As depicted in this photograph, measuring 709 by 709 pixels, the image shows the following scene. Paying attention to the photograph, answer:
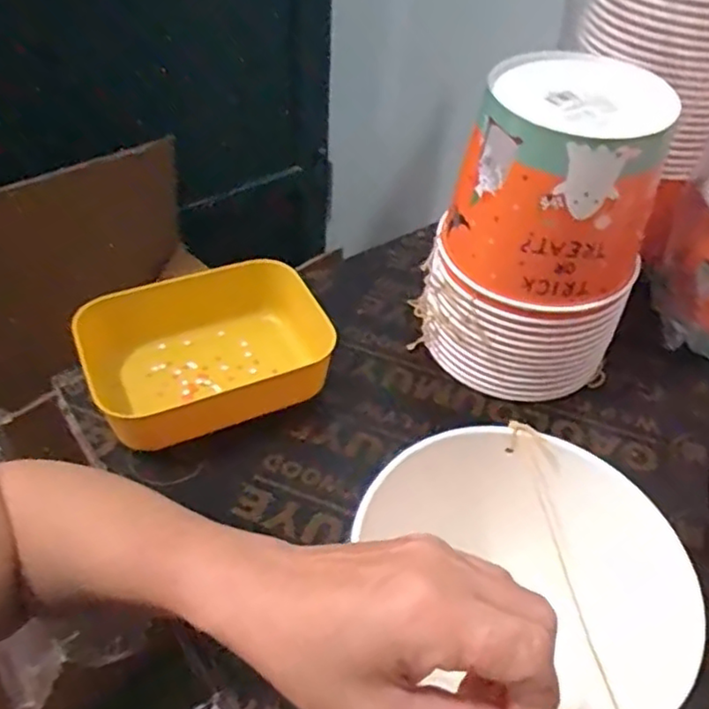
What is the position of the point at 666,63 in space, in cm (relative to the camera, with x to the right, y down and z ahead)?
(25.5, -23.8, 53.7)

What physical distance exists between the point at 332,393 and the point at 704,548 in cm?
30.8

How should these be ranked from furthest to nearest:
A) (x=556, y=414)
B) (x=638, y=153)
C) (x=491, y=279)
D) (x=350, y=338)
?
(x=350, y=338) → (x=556, y=414) → (x=491, y=279) → (x=638, y=153)

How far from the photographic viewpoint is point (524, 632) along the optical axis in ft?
0.742

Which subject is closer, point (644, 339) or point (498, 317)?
point (498, 317)

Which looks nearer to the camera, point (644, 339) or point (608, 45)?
point (608, 45)

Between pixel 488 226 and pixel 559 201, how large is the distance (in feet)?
0.191

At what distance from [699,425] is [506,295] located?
216mm

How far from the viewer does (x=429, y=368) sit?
60.0 cm

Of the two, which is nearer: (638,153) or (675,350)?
(638,153)

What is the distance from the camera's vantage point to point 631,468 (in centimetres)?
52.8

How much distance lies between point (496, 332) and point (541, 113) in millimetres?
167

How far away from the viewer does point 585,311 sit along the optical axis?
50.9 cm

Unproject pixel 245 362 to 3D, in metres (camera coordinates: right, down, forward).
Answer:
(-0.097, 0.007, 0.585)

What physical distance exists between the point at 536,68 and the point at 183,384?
1.240ft

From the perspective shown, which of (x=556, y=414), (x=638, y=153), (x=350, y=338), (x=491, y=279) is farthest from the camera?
(x=350, y=338)

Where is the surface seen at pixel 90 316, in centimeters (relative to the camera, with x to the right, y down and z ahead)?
(-22.3, -3.2, 55.6)

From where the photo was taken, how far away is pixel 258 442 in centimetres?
52.7

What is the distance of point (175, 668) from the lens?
72.0cm

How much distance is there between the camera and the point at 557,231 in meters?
0.456

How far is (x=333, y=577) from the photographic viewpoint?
24.7 centimetres

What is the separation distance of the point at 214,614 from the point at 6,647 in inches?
22.08

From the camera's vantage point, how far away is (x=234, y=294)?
595mm
